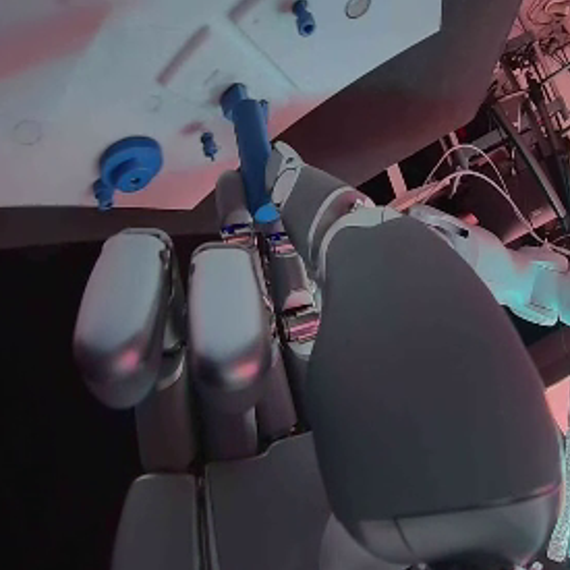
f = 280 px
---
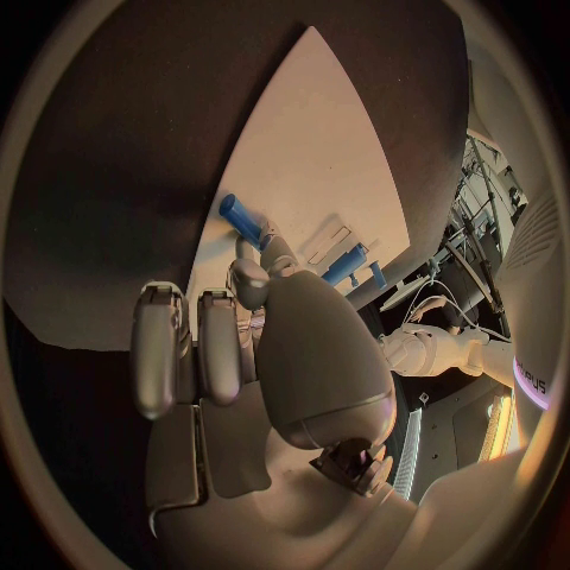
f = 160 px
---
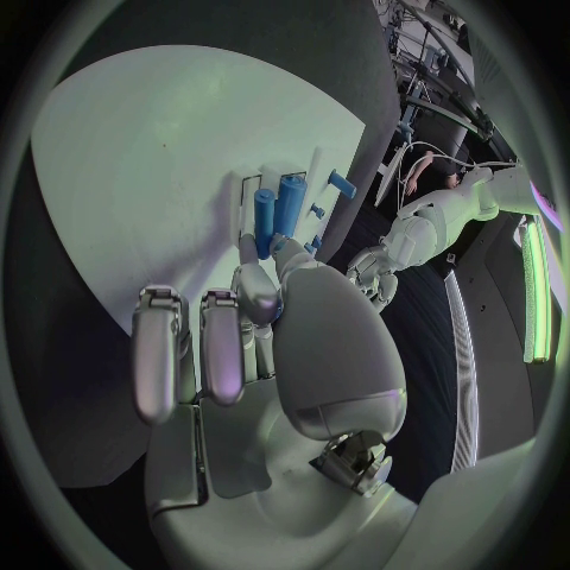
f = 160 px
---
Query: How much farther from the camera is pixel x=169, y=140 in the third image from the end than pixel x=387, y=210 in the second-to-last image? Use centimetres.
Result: 8.0cm
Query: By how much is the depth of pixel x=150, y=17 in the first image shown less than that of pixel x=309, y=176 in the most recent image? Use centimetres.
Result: 4.5cm
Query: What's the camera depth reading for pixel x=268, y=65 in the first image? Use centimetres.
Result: ~20.6cm
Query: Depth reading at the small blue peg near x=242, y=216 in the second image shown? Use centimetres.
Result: ~10.7cm
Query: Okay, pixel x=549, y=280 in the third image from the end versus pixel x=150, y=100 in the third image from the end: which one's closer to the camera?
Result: pixel x=150, y=100 in the third image from the end
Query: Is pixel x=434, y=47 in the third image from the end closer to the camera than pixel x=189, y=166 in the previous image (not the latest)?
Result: no
